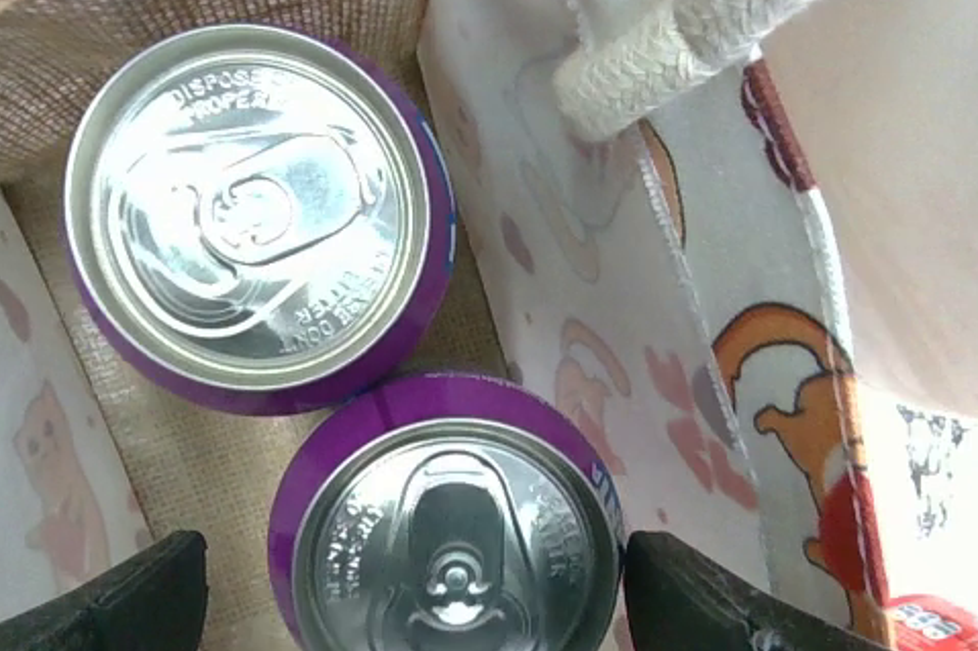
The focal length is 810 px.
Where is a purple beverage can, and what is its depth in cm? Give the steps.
Pixel: (260, 198)
Opposite edges: (66, 219), (454, 219)
Apparent span = 454 - 66 = 388 px
True span ≈ 5.9 cm
Depth = focal length × true span / apparent span = 810 × 5.9 / 388 = 12.3 cm
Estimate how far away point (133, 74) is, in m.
0.114
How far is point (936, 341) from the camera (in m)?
0.128
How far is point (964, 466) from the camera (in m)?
0.268
